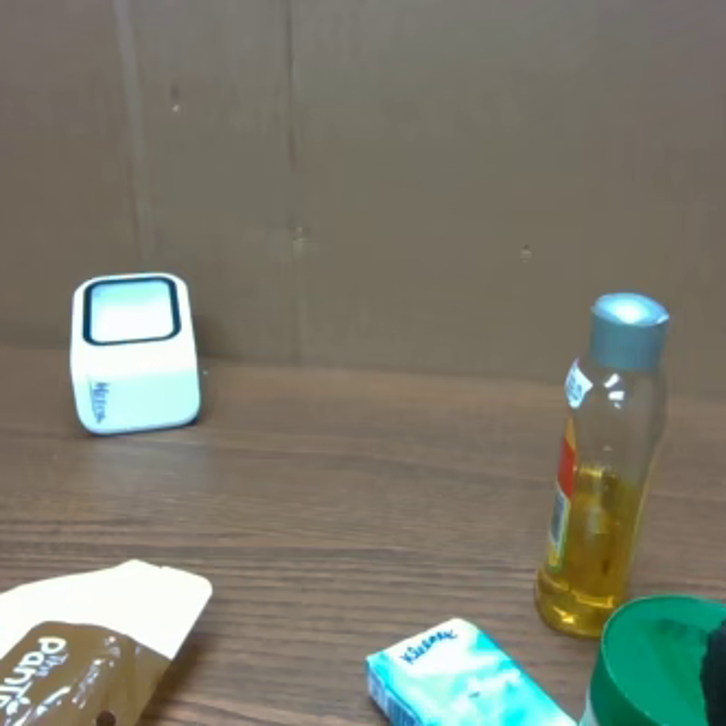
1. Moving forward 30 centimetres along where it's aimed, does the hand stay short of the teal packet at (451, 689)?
No.
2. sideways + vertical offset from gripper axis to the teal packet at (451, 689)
Right by 33 millimetres, then down by 155 millimetres.
